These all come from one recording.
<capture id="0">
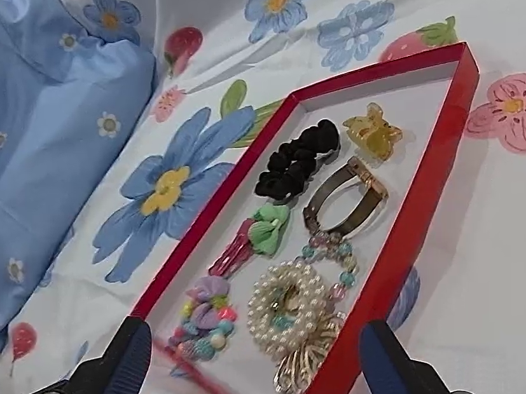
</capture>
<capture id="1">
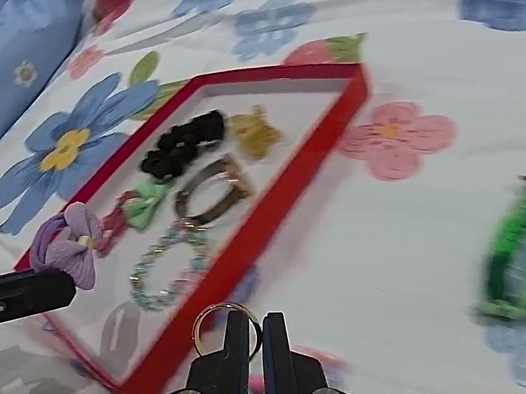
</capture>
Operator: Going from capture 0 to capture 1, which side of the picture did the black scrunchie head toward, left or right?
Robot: left
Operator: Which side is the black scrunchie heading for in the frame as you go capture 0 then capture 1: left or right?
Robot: left
